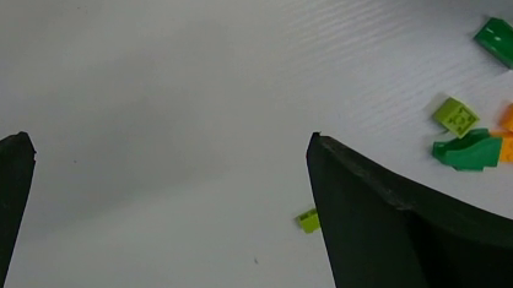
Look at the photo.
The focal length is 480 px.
Suppose the light green brick at 457,115 leans over sideways onto the lime brick at 307,218. Which side of the light green brick at 457,115 should be propped, left or right, camera's view? Return JSON.
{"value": "left"}

For someone standing in front of the camera and facing it, is the light green brick at 457,115 to their left or right? Return JSON.
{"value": "left"}

